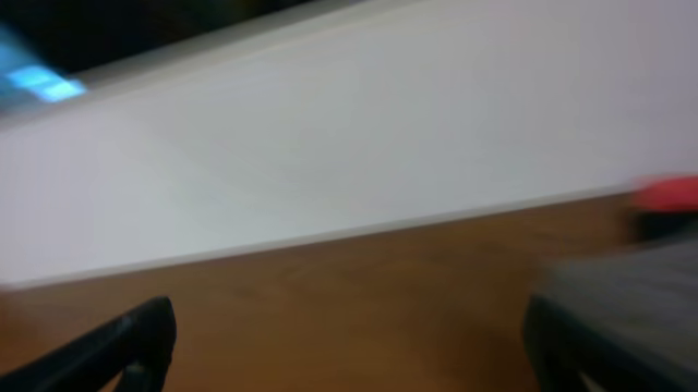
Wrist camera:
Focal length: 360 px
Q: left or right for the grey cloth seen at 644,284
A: right
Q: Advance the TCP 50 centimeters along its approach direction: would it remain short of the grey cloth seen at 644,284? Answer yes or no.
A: no
